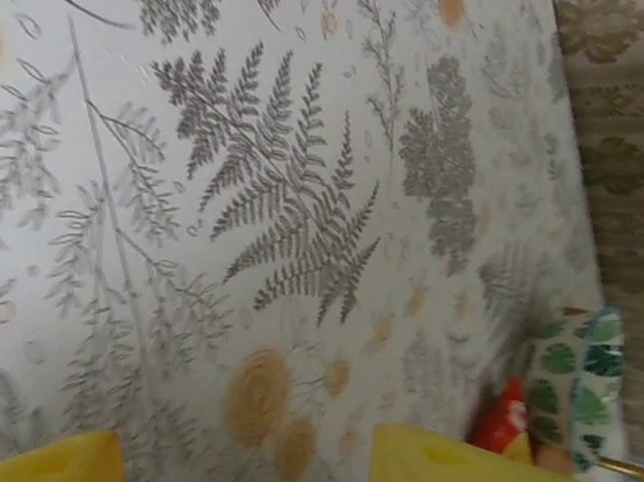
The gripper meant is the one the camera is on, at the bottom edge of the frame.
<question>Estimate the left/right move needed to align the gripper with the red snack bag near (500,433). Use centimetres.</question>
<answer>17.1 cm to the right</answer>
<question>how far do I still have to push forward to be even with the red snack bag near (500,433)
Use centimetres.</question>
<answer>24.6 cm</answer>
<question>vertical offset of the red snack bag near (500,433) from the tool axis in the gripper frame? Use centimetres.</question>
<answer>23.3 cm down</answer>
